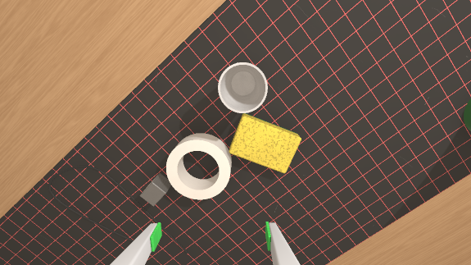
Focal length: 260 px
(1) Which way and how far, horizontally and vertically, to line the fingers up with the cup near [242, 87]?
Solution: 2.1 centimetres right, 7.3 centimetres up
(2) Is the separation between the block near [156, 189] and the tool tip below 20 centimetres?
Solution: no
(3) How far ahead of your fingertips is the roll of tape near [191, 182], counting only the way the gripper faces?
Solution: approx. 32.0 centimetres
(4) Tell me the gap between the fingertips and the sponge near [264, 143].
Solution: approx. 31.2 centimetres
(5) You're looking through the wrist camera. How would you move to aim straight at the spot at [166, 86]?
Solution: 11.7 centimetres left, 7.4 centimetres up
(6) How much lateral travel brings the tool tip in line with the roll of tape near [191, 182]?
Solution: 7.8 centimetres left
